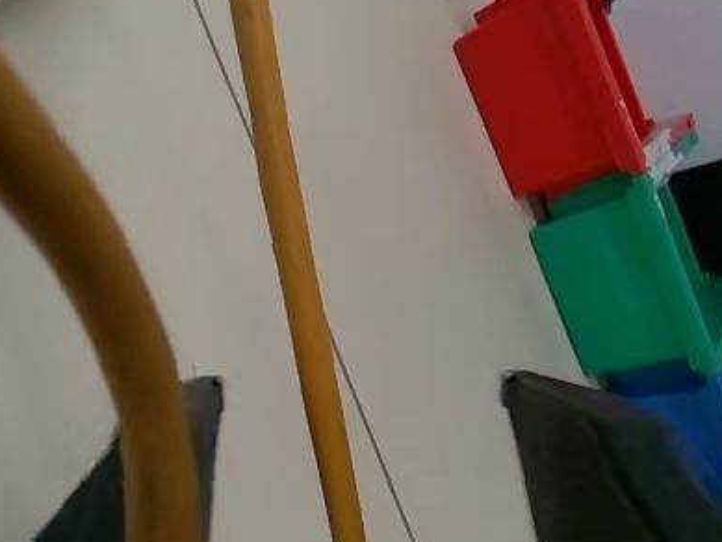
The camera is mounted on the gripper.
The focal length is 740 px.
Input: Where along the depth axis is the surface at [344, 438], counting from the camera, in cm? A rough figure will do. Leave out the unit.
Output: 10
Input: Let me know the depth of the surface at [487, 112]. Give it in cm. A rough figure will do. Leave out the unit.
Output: 51
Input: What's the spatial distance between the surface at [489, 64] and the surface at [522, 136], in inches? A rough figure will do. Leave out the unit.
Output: 2
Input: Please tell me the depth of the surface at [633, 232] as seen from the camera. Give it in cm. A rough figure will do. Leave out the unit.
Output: 48
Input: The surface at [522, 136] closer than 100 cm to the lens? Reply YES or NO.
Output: YES
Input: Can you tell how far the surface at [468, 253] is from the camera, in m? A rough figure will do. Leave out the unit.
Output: 0.45
